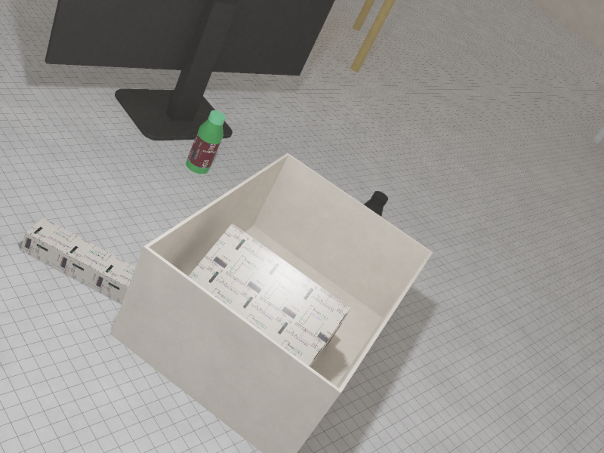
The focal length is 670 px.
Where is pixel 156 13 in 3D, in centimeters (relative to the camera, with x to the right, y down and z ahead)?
(-26.5, -38.7, 121.9)

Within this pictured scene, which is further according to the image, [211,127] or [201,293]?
[211,127]

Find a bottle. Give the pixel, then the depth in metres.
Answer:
(206, 143), 1.264 metres

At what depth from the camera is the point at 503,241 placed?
162.7 cm

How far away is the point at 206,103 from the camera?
150.7 centimetres

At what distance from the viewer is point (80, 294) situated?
0.956m

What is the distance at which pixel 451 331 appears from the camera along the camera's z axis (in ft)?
4.132

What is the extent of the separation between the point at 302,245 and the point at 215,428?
0.422 metres

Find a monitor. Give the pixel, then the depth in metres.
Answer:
[185,47], 1.313 metres

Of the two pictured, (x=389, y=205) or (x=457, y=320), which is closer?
(x=457, y=320)

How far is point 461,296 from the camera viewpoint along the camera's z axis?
136.6cm

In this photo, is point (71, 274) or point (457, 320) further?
point (457, 320)

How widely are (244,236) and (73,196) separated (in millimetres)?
329

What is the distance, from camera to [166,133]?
1.347 meters

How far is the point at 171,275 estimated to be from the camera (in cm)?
83.1

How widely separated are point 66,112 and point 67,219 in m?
0.307

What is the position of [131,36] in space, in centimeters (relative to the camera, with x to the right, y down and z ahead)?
(-31.1, -34.7, 122.1)

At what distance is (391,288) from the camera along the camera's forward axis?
1168mm

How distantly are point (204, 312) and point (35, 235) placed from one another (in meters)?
0.302

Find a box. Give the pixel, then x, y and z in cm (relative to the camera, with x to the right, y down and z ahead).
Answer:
(78, 259), at (-31.8, 4.7, 95.4)
